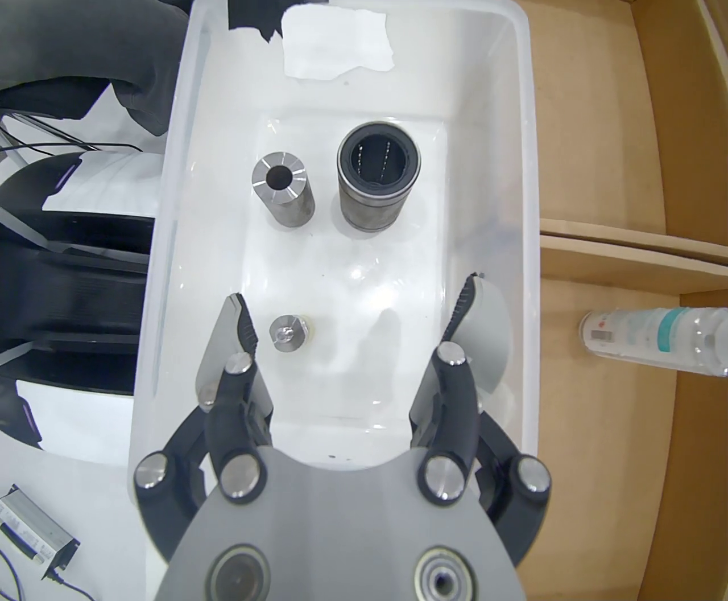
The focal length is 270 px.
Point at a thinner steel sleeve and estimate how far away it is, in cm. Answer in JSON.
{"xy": [284, 194], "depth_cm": 18.3}
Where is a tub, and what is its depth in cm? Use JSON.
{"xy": [529, 171], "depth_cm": 13.8}
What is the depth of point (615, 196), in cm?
23.3
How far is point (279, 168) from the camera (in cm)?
18.6
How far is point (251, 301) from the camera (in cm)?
22.6
